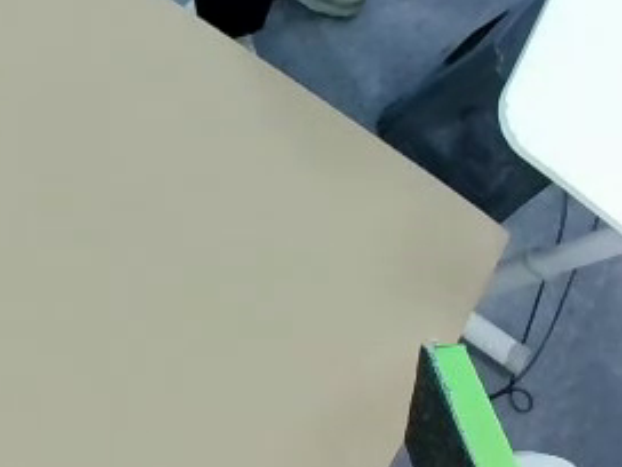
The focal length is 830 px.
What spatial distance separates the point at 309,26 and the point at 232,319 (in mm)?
1226

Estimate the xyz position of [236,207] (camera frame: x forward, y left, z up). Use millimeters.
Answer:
(725, 65, 23)

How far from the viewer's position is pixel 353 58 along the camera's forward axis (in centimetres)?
182.8

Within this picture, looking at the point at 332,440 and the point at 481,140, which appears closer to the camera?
the point at 332,440

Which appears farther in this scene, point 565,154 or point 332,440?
point 565,154

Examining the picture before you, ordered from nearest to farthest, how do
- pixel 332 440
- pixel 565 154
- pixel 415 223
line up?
pixel 332 440 < pixel 415 223 < pixel 565 154

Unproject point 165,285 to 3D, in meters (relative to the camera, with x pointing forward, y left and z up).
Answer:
(0.695, 0.122, -0.044)

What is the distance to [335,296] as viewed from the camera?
0.737 metres

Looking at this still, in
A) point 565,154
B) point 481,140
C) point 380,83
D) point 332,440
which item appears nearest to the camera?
point 332,440

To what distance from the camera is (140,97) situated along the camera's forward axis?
0.718 meters

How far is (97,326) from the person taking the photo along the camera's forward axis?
0.672 meters

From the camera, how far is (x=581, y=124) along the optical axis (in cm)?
86.3

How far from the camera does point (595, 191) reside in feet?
2.804

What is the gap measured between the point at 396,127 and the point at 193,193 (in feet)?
3.014

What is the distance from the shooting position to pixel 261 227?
0.728 meters

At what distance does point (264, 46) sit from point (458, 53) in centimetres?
42.3

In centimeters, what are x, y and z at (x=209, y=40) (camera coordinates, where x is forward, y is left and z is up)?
(74.5, 9.2, 17.8)

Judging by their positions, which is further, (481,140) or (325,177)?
(481,140)

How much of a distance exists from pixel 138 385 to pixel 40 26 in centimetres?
33.3

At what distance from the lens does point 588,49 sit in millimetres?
887

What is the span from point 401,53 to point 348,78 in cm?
15.2

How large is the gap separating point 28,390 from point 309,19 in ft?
4.380

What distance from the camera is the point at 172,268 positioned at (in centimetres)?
69.9
